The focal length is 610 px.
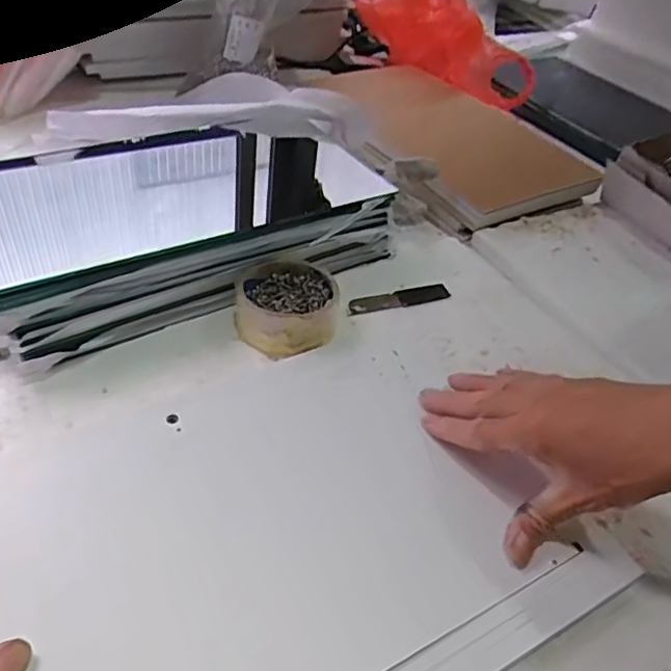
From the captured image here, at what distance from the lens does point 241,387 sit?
46.6 centimetres

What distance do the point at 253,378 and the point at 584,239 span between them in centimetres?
43.3

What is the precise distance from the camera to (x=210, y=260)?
51.2 centimetres

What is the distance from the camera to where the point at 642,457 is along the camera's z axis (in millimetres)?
324

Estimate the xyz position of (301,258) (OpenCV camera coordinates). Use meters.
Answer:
(-0.031, -0.068, 0.542)

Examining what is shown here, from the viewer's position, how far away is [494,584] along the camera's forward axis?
36.1 centimetres

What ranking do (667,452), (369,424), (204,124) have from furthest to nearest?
(204,124) > (369,424) > (667,452)

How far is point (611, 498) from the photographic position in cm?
35.1

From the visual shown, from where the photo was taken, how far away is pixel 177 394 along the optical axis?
0.454 meters

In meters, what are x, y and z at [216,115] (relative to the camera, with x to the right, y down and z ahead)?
(-0.127, -0.231, 0.650)

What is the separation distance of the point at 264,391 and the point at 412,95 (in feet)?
2.388

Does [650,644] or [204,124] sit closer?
[650,644]

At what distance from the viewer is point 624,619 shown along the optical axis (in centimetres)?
37.4

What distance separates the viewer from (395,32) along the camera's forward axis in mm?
1026

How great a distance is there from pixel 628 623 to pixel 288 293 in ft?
1.118

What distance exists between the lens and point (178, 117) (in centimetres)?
65.9

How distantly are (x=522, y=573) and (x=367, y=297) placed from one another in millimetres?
276

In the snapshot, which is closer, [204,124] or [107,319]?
[107,319]

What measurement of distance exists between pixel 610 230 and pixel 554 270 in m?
0.136

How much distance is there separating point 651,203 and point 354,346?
0.406 m

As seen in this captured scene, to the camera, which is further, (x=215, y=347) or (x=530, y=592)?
(x=215, y=347)

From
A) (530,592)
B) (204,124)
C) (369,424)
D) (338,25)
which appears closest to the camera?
(530,592)

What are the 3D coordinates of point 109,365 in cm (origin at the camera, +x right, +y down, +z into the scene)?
(-17.9, 2.4, 46.8)
